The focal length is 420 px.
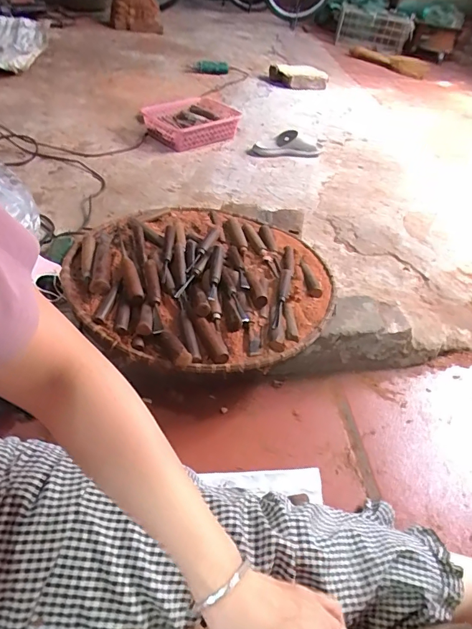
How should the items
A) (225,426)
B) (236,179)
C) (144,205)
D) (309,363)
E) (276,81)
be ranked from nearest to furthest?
(225,426), (309,363), (144,205), (236,179), (276,81)

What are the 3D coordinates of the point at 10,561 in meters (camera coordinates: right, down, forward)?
(-0.197, 0.216, 0.366)

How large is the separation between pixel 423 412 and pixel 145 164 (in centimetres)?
102.8

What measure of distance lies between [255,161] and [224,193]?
22.2 cm

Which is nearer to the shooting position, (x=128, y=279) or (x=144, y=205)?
(x=128, y=279)

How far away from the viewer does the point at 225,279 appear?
78.6 centimetres

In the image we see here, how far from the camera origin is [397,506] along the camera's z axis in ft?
2.129

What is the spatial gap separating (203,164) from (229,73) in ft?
3.109

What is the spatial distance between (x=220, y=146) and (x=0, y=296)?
1280 mm

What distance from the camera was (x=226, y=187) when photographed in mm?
1248

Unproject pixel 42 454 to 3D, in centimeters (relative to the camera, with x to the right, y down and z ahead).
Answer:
(-20.8, 15.0, 44.8)

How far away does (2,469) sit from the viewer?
41.0 centimetres

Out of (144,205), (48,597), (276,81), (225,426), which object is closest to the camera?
(48,597)

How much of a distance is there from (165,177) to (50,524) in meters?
1.020

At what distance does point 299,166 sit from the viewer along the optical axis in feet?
4.563

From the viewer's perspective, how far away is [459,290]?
1063 mm

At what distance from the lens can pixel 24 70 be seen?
1627mm

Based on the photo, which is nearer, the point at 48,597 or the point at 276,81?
the point at 48,597

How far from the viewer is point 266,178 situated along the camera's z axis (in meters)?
1.293

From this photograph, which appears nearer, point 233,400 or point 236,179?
point 233,400

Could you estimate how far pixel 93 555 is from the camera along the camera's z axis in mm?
388

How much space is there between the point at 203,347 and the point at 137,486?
0.359 m

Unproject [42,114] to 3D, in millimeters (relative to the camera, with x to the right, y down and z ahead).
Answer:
(-683, -708, 1481)
